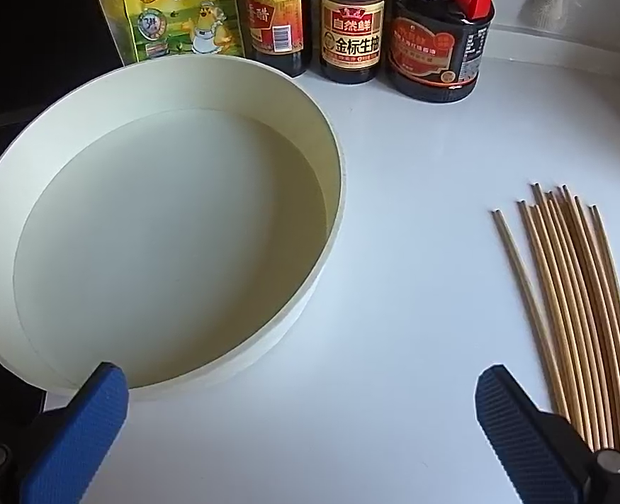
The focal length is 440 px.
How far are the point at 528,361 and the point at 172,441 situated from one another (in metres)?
0.255

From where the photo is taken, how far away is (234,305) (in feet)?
0.935

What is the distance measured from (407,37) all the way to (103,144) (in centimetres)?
30.3

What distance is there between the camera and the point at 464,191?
358 millimetres

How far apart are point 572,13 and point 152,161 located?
1.656ft

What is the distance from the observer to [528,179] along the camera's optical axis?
1.197ft

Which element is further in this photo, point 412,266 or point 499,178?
point 499,178

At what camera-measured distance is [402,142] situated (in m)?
0.389

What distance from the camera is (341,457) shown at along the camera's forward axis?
255 millimetres

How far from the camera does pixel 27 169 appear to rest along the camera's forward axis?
32.1 centimetres

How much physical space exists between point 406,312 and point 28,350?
0.275 m

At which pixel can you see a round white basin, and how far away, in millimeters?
[155,225], 320 millimeters

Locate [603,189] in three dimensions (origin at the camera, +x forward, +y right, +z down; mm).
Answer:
(359, 293, -61)

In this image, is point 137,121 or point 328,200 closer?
point 328,200

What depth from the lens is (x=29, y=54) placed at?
369mm

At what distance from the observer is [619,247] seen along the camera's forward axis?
0.326 m

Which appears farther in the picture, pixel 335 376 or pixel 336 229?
pixel 335 376

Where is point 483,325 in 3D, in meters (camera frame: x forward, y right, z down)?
(0.297, 0.127, 0.054)
